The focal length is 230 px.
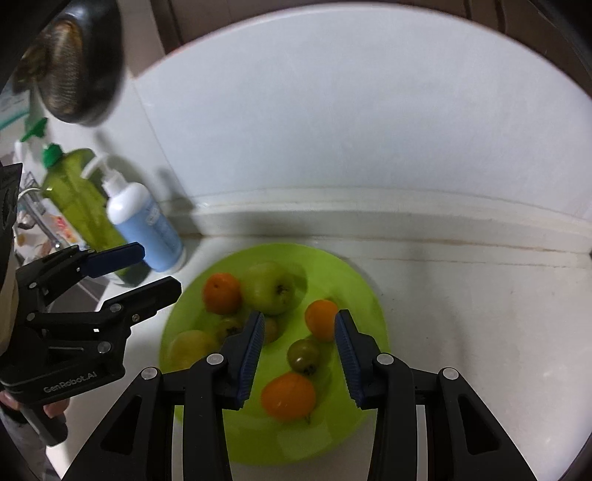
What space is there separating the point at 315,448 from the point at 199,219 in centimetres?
30.0

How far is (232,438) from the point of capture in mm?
135

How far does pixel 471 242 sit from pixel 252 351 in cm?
27.6

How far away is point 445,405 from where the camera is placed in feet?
0.142

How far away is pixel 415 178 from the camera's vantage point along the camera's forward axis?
20.2 centimetres

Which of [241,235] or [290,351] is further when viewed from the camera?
[241,235]

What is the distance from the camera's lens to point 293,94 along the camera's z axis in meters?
0.163

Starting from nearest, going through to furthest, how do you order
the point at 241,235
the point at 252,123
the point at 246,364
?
the point at 246,364
the point at 252,123
the point at 241,235

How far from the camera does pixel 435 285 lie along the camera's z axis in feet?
0.677

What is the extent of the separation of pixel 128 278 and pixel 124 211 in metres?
0.125

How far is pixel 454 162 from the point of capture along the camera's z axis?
173 mm

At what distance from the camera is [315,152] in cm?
20.7

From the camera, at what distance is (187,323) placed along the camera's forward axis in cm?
21.3

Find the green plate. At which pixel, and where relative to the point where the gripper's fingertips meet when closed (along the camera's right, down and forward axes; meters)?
[333,259], offset (0.033, -0.032, 0.097)

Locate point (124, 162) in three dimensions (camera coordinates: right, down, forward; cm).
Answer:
(-25.8, -13.6, 24.3)

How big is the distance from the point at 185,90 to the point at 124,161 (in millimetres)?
165

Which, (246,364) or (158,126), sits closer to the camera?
(246,364)

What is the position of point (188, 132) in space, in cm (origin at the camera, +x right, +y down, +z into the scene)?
(-12.2, -13.5, 20.5)
